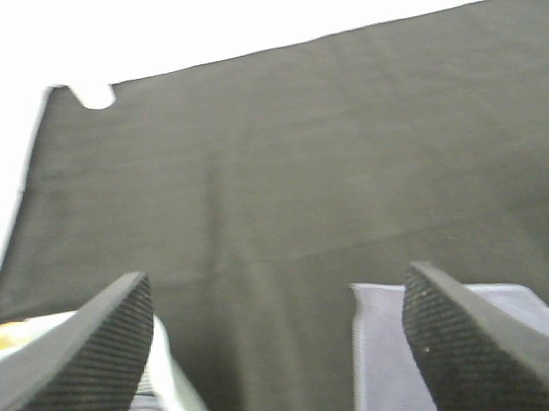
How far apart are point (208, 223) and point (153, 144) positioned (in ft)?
0.819

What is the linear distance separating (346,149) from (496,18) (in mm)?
516

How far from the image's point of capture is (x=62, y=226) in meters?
0.706

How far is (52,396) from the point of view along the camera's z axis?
0.069 meters

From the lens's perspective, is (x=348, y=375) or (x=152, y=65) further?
(x=152, y=65)

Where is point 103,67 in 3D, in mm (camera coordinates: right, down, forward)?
(-392, -276, 986)

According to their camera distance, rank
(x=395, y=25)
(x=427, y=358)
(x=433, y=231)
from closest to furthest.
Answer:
(x=427, y=358)
(x=433, y=231)
(x=395, y=25)

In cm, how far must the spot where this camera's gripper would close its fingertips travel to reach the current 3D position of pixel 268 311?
44.4

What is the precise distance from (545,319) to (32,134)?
0.915 meters

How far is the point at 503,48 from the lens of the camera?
854 millimetres

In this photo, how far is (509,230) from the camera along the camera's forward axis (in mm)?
572

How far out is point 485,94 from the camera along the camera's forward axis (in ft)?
2.517

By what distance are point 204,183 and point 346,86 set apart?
35.5cm

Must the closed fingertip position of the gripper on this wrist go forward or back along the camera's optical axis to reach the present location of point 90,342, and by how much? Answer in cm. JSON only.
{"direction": "back", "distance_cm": 3.7}

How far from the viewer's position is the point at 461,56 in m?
0.859

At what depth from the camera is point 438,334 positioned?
99 mm

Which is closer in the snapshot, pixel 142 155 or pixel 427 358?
pixel 427 358

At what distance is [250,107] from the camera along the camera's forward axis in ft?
2.806

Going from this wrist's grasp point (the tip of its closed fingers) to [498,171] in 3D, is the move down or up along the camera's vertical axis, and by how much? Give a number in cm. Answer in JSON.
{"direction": "up", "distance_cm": 5.4}

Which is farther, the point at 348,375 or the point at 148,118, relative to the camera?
the point at 148,118

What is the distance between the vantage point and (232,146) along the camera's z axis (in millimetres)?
779

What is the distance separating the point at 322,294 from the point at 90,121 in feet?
2.106

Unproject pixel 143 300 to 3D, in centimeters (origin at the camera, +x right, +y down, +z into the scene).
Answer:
(-3.4, 3.0, 11.3)

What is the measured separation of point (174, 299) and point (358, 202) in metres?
0.302

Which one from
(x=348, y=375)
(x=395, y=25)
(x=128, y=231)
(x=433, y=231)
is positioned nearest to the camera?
(x=348, y=375)

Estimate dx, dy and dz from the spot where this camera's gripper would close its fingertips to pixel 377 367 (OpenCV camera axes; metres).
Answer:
(0.118, 0.173, 0.360)

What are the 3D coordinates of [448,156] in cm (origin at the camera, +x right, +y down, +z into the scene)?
(28.0, -4.8, 68.0)
